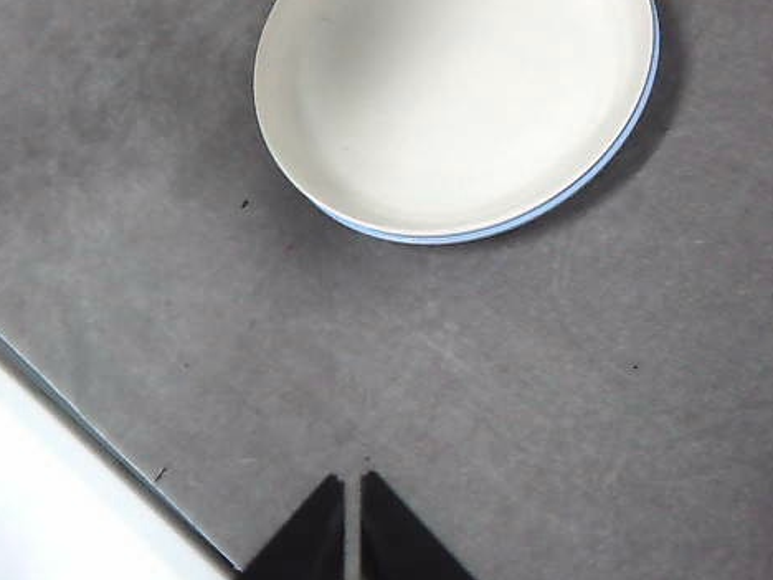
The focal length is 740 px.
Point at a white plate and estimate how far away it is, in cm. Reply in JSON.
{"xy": [455, 75], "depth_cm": 40.5}
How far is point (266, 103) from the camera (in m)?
0.427
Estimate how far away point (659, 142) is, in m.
0.361
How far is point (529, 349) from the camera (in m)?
0.349
